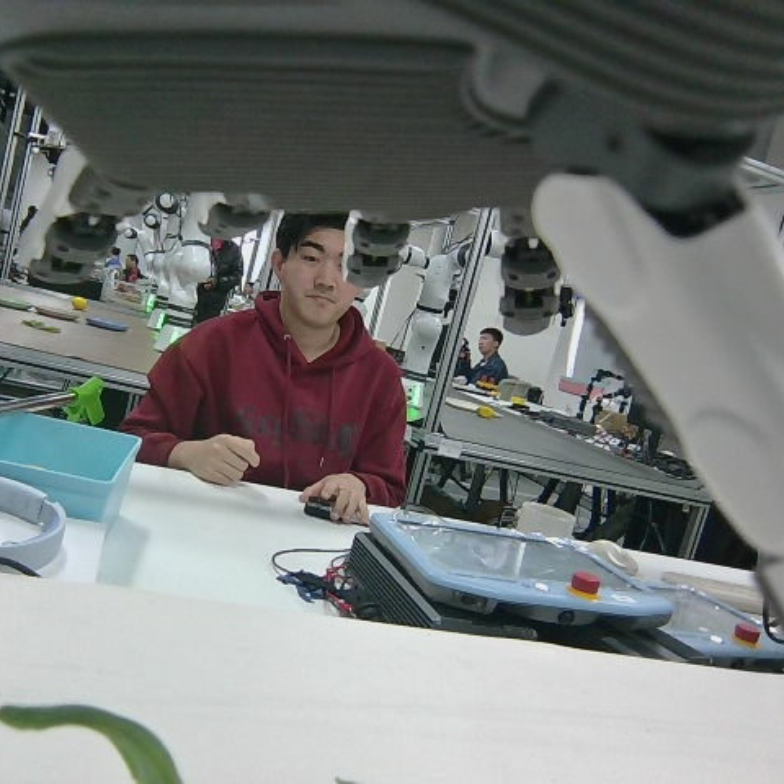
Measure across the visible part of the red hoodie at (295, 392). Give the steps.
Actual size ≈ 51.3 cm
Edge pixels: (153, 367), (404, 412)
Apparent size = √((404 - 153)² + (412 - 367)²) = 255 px
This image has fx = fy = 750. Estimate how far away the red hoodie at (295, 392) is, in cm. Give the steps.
Distance from the camera = focal length × actual size / apparent size = 750 × 51.3 / 255 = 150.9 cm
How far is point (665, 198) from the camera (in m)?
0.080
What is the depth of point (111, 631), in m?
0.506
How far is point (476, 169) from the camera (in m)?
0.097
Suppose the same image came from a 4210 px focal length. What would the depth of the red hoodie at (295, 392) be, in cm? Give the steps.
Distance from the camera = focal length × actual size / apparent size = 4210 × 51.3 / 255 = 847.0 cm
